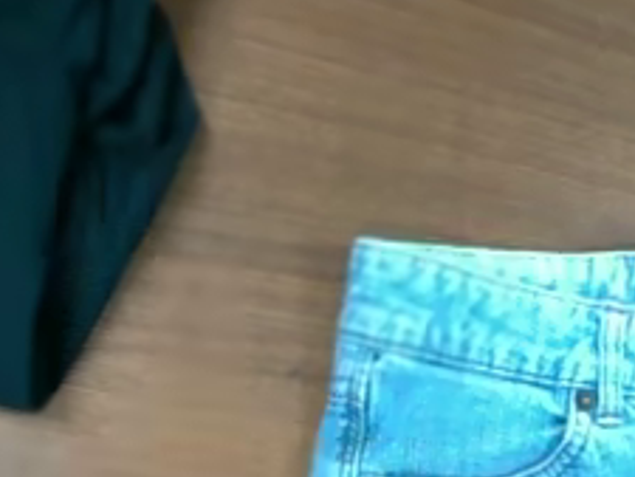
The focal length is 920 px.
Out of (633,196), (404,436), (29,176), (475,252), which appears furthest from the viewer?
(633,196)

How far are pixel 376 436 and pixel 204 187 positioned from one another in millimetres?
116

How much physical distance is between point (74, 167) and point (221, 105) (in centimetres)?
7.6

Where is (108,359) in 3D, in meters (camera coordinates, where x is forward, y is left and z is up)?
(0.338, 0.073, -0.043)

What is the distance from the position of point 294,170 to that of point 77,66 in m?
0.10

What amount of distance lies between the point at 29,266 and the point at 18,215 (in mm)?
16

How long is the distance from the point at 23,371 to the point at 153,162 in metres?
0.08

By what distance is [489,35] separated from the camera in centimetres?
41.4

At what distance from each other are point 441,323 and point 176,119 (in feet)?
0.43

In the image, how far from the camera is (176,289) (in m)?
0.35

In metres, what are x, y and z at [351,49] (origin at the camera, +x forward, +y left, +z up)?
(0.391, -0.015, 0.081)

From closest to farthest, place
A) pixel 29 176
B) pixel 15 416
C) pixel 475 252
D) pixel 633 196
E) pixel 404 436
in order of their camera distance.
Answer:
pixel 29 176 < pixel 15 416 < pixel 404 436 < pixel 475 252 < pixel 633 196

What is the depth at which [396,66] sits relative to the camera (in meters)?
0.40

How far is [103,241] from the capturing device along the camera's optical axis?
0.32m

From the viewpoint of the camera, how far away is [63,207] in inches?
12.06

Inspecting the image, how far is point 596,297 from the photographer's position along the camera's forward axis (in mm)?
395

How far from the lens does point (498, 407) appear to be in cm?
37.0

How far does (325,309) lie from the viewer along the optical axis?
1.200 feet

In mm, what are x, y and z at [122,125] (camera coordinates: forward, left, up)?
(326, 66, 39)

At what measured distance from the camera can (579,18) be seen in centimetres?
43.2

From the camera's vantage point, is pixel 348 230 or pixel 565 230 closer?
pixel 348 230

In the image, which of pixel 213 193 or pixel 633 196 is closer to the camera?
pixel 213 193

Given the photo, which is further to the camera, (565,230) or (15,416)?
(565,230)
